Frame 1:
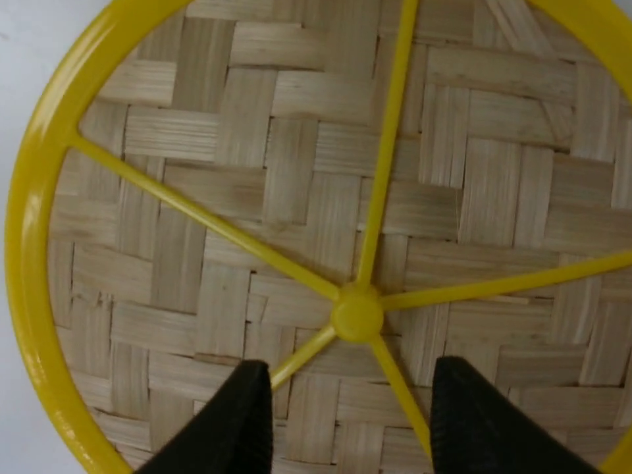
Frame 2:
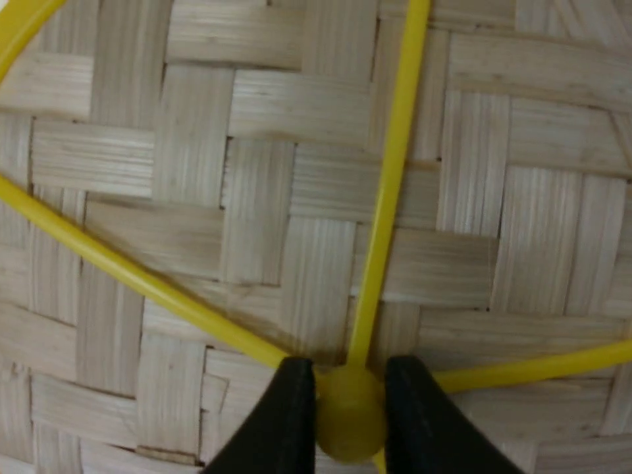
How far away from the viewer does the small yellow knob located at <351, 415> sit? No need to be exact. Around 0.11 metres.
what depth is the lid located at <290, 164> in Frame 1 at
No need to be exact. It's roughly 0.18 metres from the lens.
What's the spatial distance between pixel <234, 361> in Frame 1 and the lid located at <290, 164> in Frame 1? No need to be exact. It comes to 0.06 metres.
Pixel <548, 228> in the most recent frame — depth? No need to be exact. Somewhere near 0.12 metres.
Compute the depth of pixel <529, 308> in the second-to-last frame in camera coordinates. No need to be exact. It's 0.18 metres away.
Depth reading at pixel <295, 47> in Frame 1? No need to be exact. About 0.17 metres.
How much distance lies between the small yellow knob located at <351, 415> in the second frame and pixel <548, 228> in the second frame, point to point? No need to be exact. It's about 0.06 metres.
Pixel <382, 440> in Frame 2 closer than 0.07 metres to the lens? no
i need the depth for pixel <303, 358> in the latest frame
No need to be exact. It's 0.12 metres away.
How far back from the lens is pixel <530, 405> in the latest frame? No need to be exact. Roughly 0.13 metres from the viewpoint.
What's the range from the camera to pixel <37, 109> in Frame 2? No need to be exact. It's about 0.13 metres away.
